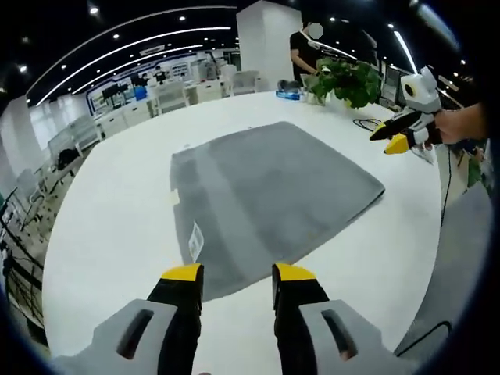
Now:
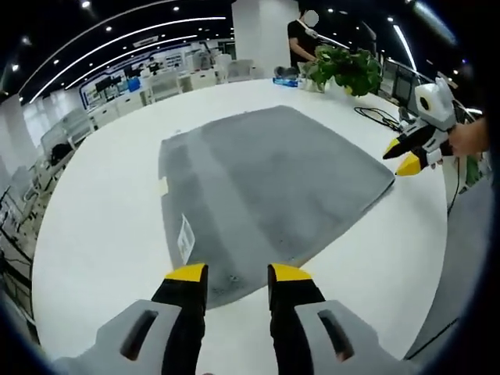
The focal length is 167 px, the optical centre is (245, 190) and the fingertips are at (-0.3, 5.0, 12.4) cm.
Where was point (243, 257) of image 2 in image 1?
[243, 258]
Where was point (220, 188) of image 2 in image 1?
[226, 200]
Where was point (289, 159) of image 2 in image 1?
[287, 174]
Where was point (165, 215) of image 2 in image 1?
[177, 222]
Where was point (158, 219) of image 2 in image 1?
[170, 227]
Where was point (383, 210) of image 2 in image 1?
[371, 218]
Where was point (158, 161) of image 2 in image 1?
[170, 174]
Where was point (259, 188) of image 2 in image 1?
[259, 201]
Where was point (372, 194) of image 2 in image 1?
[361, 204]
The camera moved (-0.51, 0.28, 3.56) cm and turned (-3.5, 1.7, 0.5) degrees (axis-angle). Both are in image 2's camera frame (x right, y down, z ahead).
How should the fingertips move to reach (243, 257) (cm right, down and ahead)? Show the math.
In image 1: (243, 258)
Lens distortion: too large to triangulate
Depth ≈ 15.7 cm
Right of the camera ≈ -0.3 cm
Down from the camera ≈ 6.7 cm
From the fingertips = (right, down, depth) - fingertips = (-0.3, 6.7, 15.7) - (-0.3, 5.0, 12.4) = (0.0, 1.7, 3.3) cm
Is that point where the fingertips would close? no
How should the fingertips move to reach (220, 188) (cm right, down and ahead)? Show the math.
In image 1: (226, 200)
Lens distortion: small
With the camera's turn undone = (226, 200) rotated by (3.5, -1.7, -0.5) degrees = (221, 190)
Shift in y = 190 - 188 = 2 px, too small to triangulate
Depth ≈ 22.7 cm
Right of the camera = (x - centre x) × depth / focal length = (220 - 245) × 22.7 / 167 = -3.4 cm
Down from the camera = (y - centre y) × depth / focal length = (188 - 190) × 22.7 / 167 = -0.3 cm
From the fingertips = (right, down, depth) - fingertips = (-3.4, -0.3, 22.7) - (-0.3, 5.0, 12.4) = (-3.1, -5.3, 10.3) cm
Is that point where the fingertips would close? no
